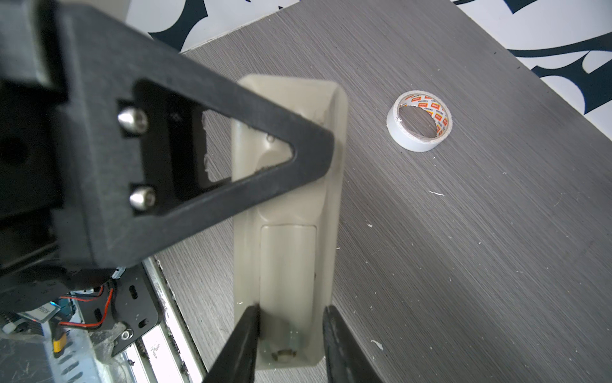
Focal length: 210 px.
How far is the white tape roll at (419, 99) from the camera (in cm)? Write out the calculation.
Actual size ≈ 9.7 cm
Edge pixels: (398, 143), (439, 99)
Apparent size = √((439 - 398)² + (143 - 99)²) = 60 px
Distance = focal length · actual size / apparent size = 210 · 9.7 / 60 = 33.9 cm
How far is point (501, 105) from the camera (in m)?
0.381
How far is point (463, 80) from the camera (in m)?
0.393
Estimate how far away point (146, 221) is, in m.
0.066
